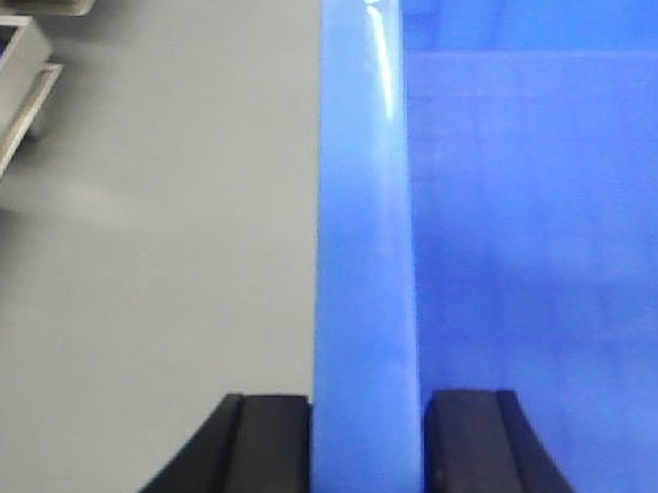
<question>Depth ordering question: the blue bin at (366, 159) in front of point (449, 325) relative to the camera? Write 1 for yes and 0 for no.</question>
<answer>1</answer>
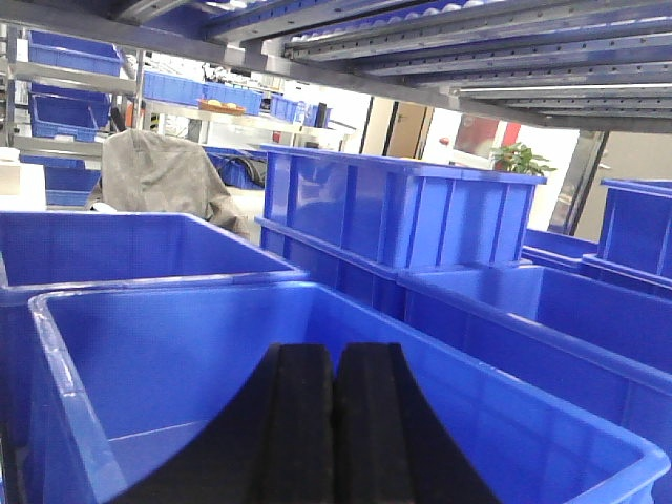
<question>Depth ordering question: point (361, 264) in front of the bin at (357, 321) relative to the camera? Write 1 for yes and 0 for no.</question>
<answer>0</answer>
